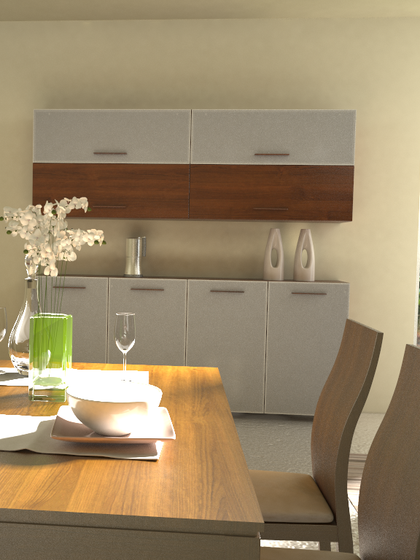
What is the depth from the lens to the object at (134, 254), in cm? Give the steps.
Edges: (138, 236), (136, 277)
Actual span across the view ≈ 30.5 cm
Span in pixels = sqrt((138 - 136)^2 + (277 - 236)^2) = 41 px
Focal length ≈ 650 px
Depth = focal length * actual span / span in pixels = 650 * 30.5 / 41 = 483.5 cm
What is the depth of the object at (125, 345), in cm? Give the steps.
Edges: (125, 312), (124, 371)
Actual span across the view ≈ 19.7 cm
Span in pixels = sqrt((125 - 124)^2 + (371 - 312)^2) = 59 px
Depth = focal length * actual span / span in pixels = 650 * 19.7 / 59 = 217.0 cm
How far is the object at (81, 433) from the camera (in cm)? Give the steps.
Edges: (53, 424), (173, 426)
Actual span across the view ≈ 29.1 cm
Span in pixels = sqrt((173 - 53)^2 + (426 - 424)^2) = 120 px
Depth = focal length * actual span / span in pixels = 650 * 29.1 / 120 = 157.6 cm
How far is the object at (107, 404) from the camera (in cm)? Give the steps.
Edges: (67, 401), (160, 401)
Actual span across the view ≈ 22.5 cm
Span in pixels = 160 - 67 = 93 px
Depth = focal length * actual span / span in pixels = 650 * 22.5 / 93 = 157.3 cm
